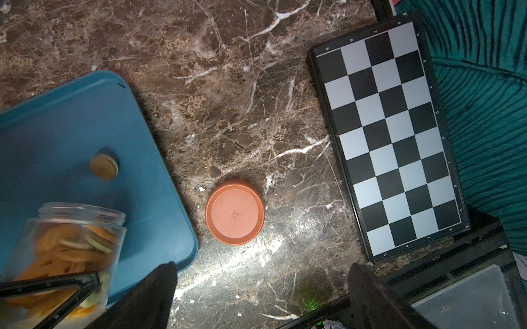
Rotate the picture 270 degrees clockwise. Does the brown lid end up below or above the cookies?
Above.

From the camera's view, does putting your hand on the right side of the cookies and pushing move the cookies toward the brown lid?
No.

